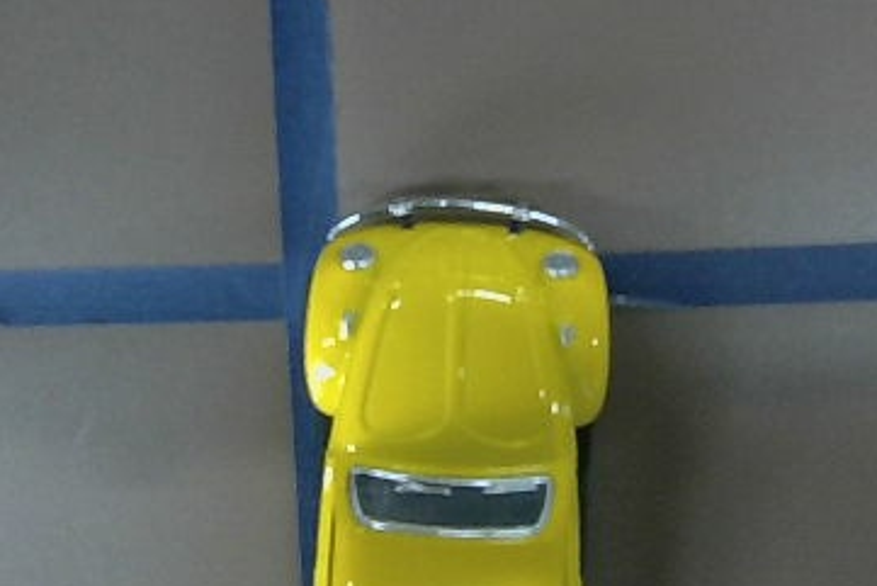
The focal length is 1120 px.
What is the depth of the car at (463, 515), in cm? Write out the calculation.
Actual size ≈ 3.8 cm
Edges: (319, 515), (579, 515)
Apparent size = 579 - 319 = 260 px
Depth = focal length × actual size / apparent size = 1120 × 3.8 / 260 = 16.4 cm
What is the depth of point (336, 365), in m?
0.170
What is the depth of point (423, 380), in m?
0.163
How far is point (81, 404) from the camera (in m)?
0.200
